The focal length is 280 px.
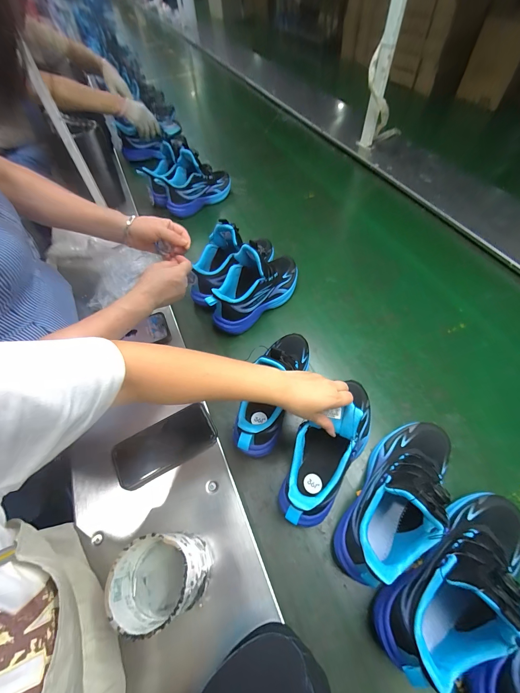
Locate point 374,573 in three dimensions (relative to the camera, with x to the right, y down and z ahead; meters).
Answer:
(0.123, 0.242, 0.302)

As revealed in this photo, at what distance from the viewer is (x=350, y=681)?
35.0 cm

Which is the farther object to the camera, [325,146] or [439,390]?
[325,146]

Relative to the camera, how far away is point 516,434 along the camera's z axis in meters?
0.486

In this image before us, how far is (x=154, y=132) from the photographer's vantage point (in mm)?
1008

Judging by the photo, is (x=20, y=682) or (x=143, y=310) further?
(x=143, y=310)

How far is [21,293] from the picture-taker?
416mm

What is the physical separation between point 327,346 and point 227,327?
0.215 metres

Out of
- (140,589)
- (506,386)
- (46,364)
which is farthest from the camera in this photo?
(506,386)

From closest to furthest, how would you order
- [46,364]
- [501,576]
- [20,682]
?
[20,682]
[46,364]
[501,576]

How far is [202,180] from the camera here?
83.3cm

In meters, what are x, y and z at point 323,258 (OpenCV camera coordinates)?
(0.169, -0.234, 0.754)

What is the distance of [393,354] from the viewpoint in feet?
1.838

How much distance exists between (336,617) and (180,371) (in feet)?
1.287

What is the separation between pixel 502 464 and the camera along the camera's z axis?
46.0 centimetres

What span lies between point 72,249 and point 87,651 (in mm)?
791

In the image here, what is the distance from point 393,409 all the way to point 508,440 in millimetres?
187

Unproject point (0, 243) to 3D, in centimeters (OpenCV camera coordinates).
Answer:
(-33.2, -13.2, 36.2)

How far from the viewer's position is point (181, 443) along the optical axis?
468 mm

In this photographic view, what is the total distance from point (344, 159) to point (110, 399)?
1.252 meters

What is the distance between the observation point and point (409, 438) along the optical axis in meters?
0.441

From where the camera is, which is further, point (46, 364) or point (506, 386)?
point (506, 386)

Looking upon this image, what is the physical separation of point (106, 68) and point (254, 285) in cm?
127.9
